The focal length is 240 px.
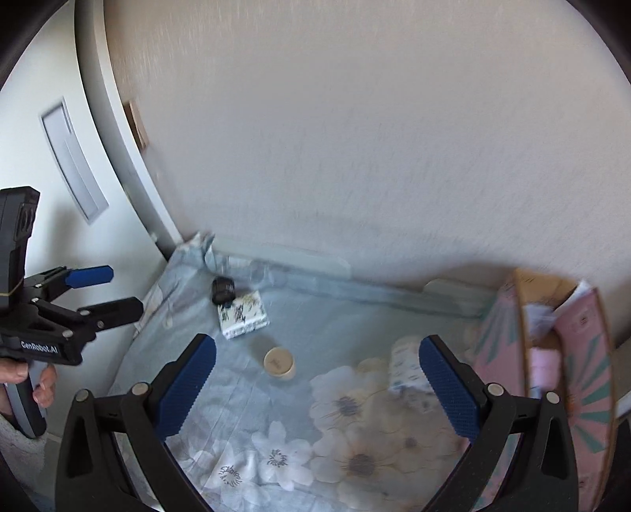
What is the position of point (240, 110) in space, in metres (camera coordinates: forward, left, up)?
(0.195, 0.074, 0.155)

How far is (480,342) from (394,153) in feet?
0.76

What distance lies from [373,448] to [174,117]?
416 mm

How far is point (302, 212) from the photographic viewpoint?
0.27 metres

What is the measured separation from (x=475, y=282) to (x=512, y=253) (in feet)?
0.21

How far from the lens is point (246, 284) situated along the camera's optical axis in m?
0.34

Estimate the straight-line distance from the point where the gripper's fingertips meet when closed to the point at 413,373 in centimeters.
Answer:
12.5

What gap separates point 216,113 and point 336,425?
0.34m

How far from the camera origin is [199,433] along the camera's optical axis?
0.654 ft

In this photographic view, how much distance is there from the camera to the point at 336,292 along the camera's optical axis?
312mm

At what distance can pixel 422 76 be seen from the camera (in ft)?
0.41

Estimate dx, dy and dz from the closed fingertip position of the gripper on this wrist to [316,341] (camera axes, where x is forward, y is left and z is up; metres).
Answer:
(0.142, -0.001, -0.051)

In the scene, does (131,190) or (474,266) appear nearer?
(474,266)

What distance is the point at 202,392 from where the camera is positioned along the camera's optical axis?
235 mm

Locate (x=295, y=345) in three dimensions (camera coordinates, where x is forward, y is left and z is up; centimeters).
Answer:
(27.0, 2.3, -9.2)

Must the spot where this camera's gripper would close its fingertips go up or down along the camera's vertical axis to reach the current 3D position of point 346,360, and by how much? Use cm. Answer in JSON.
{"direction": "down", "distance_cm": 6.8}

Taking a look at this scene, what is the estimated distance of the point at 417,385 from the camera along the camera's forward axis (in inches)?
7.22

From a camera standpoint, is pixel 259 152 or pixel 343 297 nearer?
pixel 259 152

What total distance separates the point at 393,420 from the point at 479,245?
0.20 m

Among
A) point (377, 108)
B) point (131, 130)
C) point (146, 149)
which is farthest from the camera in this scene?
point (146, 149)

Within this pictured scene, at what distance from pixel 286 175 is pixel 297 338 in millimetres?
185

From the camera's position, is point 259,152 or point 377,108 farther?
point 259,152

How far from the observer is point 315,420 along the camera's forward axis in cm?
20.7

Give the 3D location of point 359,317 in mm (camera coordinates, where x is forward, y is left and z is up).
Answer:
(286, -55, -62)

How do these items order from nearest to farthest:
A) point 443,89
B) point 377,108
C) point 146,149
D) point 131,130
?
point 443,89
point 377,108
point 131,130
point 146,149

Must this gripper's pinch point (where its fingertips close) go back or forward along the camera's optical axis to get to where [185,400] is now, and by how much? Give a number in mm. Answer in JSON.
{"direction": "back", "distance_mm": 59}

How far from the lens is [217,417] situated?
0.21m
